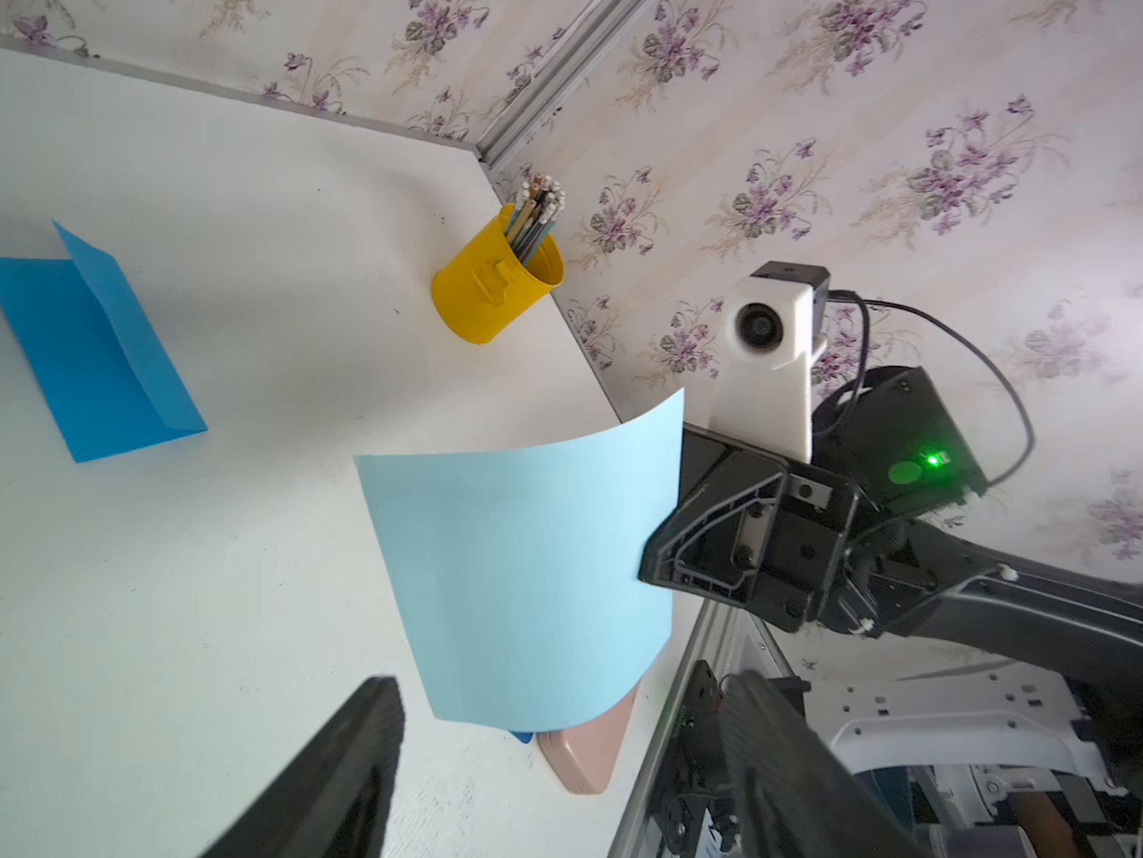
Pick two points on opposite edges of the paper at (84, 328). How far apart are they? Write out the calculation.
Physical size ≈ 12.1 cm
Opposite edges: (52, 260), (142, 447)
Apparent size = sqrt((142 - 52)^2 + (447 - 260)^2) = 208 px
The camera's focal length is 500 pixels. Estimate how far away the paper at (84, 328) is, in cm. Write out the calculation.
Depth = focal length * physical size / apparent size = 500 * 12.1 / 208 = 29.1 cm
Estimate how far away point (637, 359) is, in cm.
84.4
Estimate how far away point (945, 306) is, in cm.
64.8
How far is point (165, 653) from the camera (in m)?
0.27
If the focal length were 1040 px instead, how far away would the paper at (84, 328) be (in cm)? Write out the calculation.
Depth = focal length * physical size / apparent size = 1040 * 12.1 / 208 = 60.5 cm
